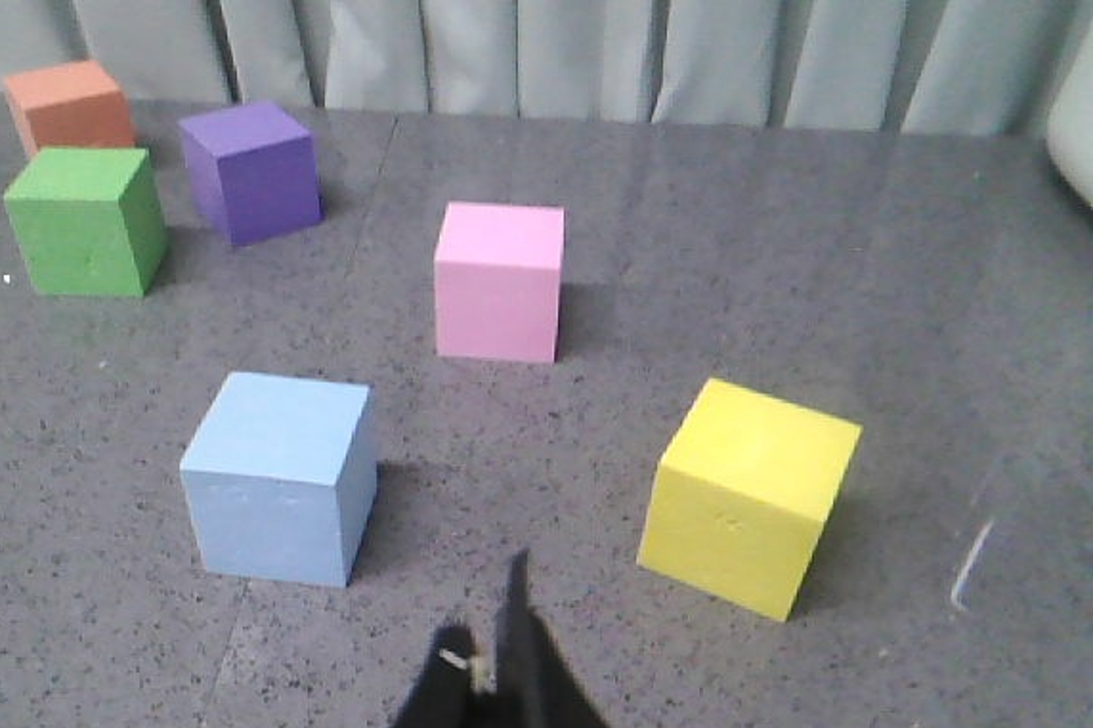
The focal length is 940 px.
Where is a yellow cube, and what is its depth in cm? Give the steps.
Pixel: (751, 469)
Edges: (703, 589), (780, 399)
Size in the image = sqrt((780 - 703)^2 + (589 - 399)^2) = 205 px
Physical size: about 8.2 cm
Distance = focal length * physical size / size in the image = 940 * 8.2 / 205 = 37.6 cm
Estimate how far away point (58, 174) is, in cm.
50.8
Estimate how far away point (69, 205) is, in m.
0.490
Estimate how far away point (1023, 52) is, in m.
0.678
